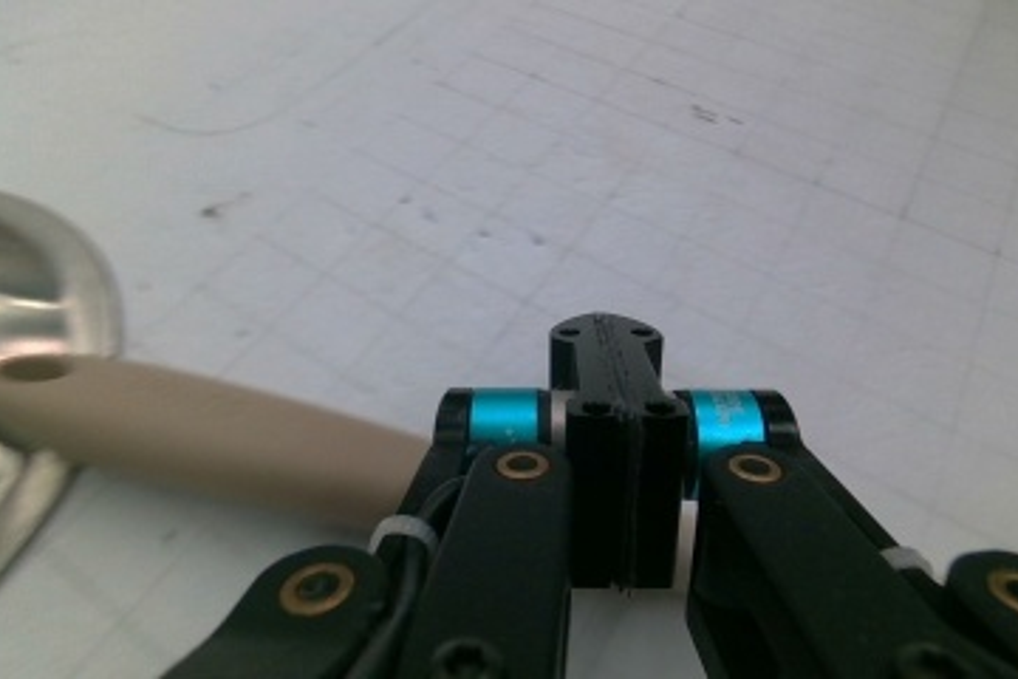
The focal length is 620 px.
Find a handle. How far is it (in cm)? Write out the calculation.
Location: (196, 431)
Endpoints: (183, 484), (209, 380)
Span in the image = √((209 - 183)² + (484 - 380)²) = 107 px
True span ≈ 2.1 cm
Distance = focal length × true span / span in the image = 620 × 2.1 / 107 = 12.2 cm
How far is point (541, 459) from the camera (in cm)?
6.7
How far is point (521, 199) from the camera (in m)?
0.17
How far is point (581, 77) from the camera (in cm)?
20.1
